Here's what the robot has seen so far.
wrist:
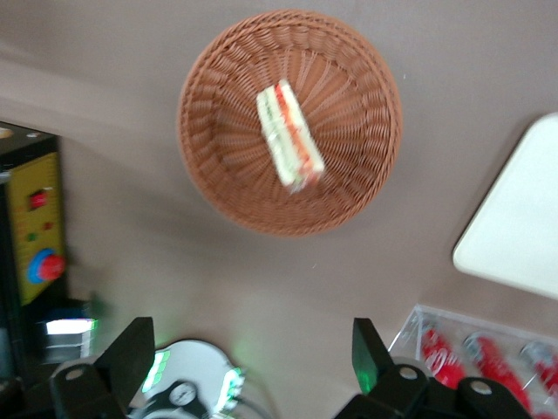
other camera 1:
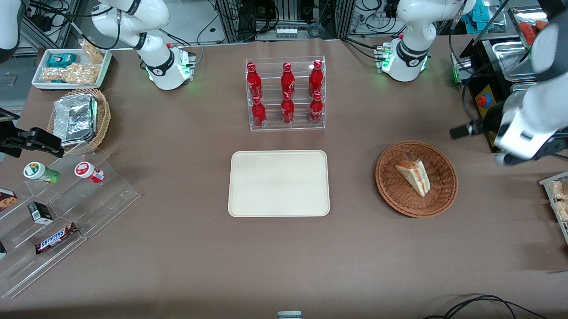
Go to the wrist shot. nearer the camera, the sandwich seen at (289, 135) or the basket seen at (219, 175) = the sandwich
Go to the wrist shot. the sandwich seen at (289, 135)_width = 52 mm
